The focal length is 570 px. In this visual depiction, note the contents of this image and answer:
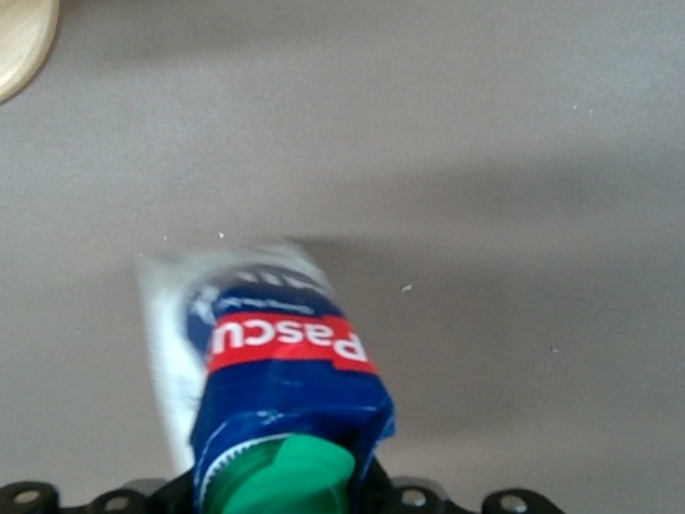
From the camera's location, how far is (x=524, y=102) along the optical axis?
30.0cm

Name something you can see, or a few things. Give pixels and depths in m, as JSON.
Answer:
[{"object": "milk", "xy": [272, 445], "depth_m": 0.115}]

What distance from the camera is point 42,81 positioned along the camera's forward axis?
29.0 cm

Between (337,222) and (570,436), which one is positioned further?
(570,436)

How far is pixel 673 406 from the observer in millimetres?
333

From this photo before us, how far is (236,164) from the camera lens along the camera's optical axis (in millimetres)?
301

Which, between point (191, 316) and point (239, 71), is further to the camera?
point (239, 71)

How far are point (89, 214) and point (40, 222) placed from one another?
1.05 inches

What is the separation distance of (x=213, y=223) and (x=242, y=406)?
0.201 metres

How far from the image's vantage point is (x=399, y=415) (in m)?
0.329

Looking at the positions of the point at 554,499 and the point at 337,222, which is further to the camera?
the point at 554,499

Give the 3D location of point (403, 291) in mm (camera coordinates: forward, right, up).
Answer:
(316, 34, -19)

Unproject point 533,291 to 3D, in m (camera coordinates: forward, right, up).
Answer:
(0.318, 0.106, -0.019)

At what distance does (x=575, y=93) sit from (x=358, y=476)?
0.250 metres

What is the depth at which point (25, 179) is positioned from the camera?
0.980 feet

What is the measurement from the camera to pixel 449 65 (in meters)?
0.296

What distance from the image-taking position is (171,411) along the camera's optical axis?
324 mm

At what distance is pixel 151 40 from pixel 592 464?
1.122 feet
